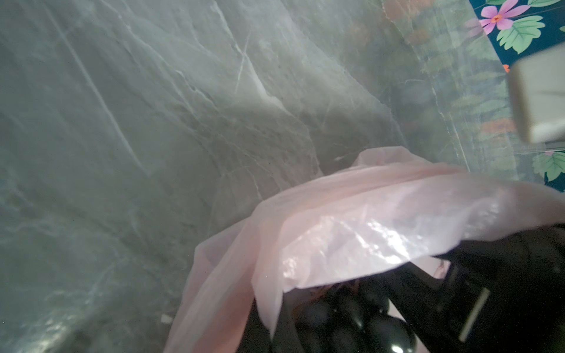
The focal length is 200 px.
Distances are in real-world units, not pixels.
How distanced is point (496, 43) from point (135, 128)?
57.7cm

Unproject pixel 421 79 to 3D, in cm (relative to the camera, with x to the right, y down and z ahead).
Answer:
(16.2, -10.0, 21.3)

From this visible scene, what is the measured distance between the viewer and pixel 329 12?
14.6cm

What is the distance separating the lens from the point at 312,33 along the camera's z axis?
0.138 meters

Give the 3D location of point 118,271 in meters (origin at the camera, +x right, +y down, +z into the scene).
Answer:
(-0.066, 0.038, 0.085)

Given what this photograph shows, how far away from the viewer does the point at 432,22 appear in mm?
226

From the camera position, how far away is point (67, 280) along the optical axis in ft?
0.254

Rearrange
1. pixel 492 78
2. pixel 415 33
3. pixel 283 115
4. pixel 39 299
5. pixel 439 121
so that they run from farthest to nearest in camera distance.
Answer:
1. pixel 492 78
2. pixel 439 121
3. pixel 415 33
4. pixel 283 115
5. pixel 39 299

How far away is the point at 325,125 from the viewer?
143 millimetres

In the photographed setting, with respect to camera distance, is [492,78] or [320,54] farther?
[492,78]

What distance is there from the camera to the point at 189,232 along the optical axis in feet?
0.325

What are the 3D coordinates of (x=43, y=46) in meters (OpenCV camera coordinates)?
(-0.087, -0.047, 0.075)

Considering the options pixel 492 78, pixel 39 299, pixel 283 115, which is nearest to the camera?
pixel 39 299

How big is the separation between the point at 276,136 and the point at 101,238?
97 millimetres

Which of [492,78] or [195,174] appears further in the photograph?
[492,78]

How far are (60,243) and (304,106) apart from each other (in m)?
0.138

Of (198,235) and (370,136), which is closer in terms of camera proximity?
(198,235)

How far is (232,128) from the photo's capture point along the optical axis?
0.110 meters

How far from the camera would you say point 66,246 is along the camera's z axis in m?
0.078

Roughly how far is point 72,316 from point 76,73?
9.1 centimetres

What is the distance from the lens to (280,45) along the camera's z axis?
0.411 ft

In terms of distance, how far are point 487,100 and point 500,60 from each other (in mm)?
101

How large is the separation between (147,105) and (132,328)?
9.4 centimetres
